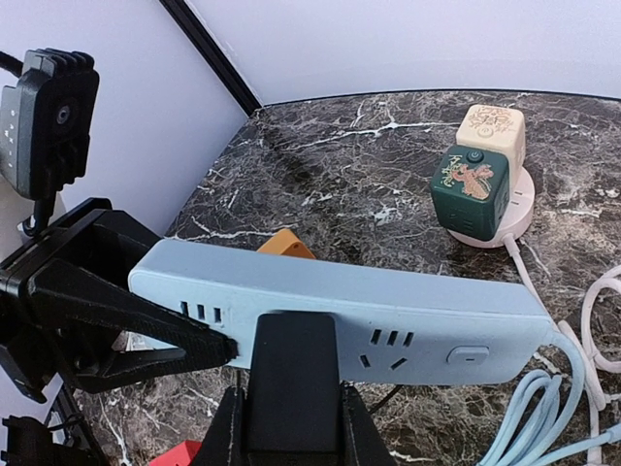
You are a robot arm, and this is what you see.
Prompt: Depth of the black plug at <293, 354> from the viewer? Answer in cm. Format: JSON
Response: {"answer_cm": 9}

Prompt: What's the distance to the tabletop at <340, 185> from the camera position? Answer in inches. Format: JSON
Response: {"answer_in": 17}

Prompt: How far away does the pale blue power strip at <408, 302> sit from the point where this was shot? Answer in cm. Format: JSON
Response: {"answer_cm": 11}

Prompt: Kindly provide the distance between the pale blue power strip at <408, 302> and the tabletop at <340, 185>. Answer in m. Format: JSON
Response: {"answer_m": 0.33}

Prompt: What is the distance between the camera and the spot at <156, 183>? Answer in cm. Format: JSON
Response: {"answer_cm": 61}

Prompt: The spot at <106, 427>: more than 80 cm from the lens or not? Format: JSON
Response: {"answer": false}

